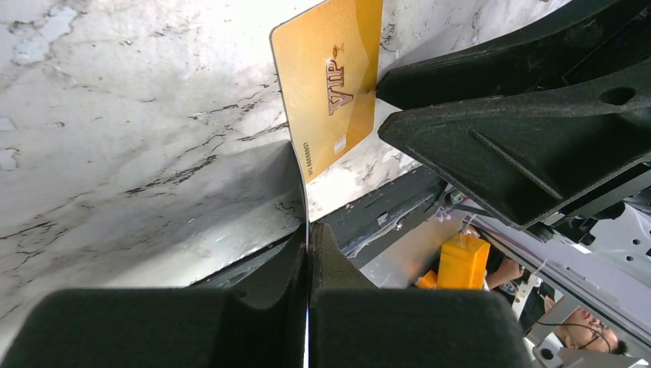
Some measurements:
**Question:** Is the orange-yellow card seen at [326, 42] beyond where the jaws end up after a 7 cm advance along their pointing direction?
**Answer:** nope

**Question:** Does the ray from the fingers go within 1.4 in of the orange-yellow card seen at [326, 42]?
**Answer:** nope

